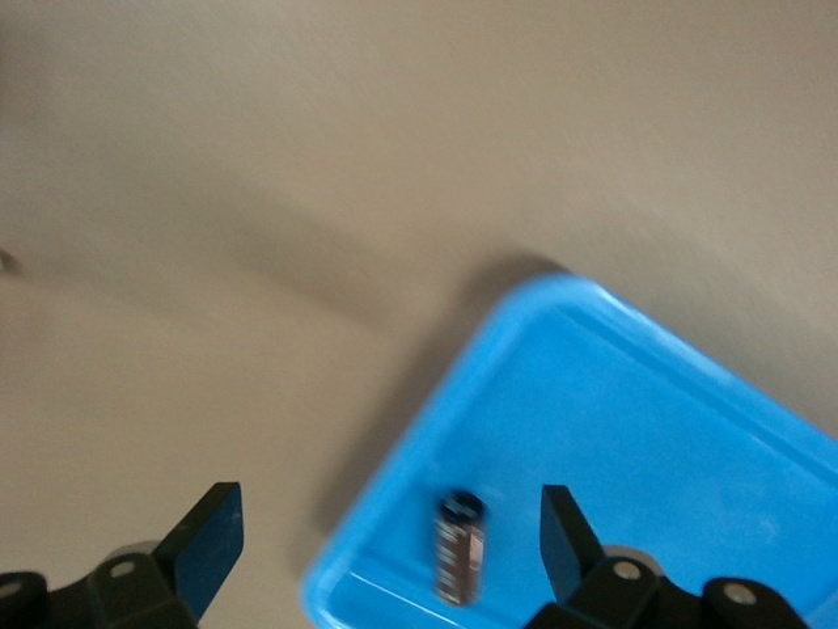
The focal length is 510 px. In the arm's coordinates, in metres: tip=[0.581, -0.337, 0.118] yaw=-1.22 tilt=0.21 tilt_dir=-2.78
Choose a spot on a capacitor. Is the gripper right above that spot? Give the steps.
Capacitor: pixel (458, 547)
Where the gripper would land: (403, 366)
Error right in the picture: about 0.029 m
Error up in the picture: about -0.102 m
Picture right, in the arm's axes = (cos(yaw), sin(yaw)) = (cos(-1.22), sin(-1.22)) = (0.344, -0.939)
Picture up, in the arm's axes = (-sin(yaw), cos(yaw)) = (0.939, 0.344)
Move = error right * picture right + error up * picture up = 0.029 * (0.344, -0.939) + (-0.102) * (0.939, 0.344) = (-0.086, -0.062) m
Target = tip + move = (0.581, -0.337) + (-0.086, -0.062) = (0.495, -0.399) m
Distance to move = sqrt((-0.086)^2 + (-0.062)^2) = 0.106 m
Lined up (within 0.02 m)? 0.106 >= 0.02, so no
